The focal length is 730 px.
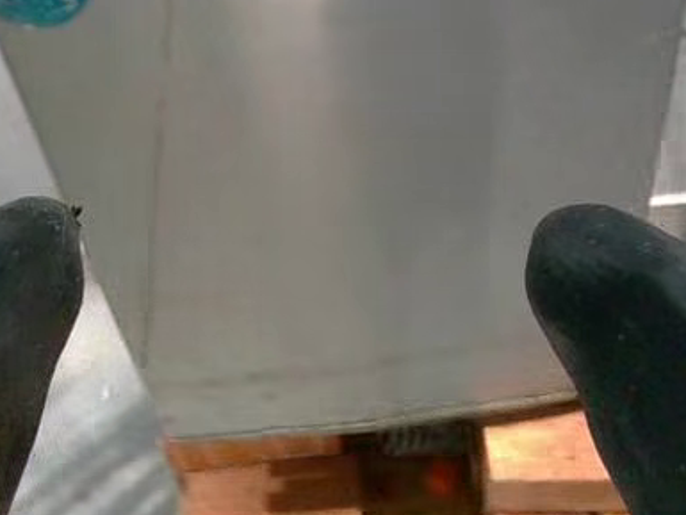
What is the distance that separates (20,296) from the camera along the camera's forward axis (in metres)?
0.076

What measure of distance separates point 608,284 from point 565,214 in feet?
0.050

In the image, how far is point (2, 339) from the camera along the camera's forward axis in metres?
0.071

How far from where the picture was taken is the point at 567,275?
93 millimetres

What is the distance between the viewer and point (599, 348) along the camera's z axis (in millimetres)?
89

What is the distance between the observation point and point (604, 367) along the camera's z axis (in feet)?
0.291

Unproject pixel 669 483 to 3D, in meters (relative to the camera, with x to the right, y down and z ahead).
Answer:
(0.033, 0.023, 0.079)

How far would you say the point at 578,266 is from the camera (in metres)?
0.091

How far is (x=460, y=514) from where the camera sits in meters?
0.909

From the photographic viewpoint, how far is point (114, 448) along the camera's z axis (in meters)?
1.045

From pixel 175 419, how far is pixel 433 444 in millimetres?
354

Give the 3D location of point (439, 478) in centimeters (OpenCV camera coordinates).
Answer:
(11.7, 27.5, 94.8)

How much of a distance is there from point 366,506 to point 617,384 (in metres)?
0.898

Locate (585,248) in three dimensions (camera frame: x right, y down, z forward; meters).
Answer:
(0.029, -0.001, 0.090)

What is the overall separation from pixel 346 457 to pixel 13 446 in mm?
884

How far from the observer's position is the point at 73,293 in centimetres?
9.8

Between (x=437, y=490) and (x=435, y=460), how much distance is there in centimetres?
4.1
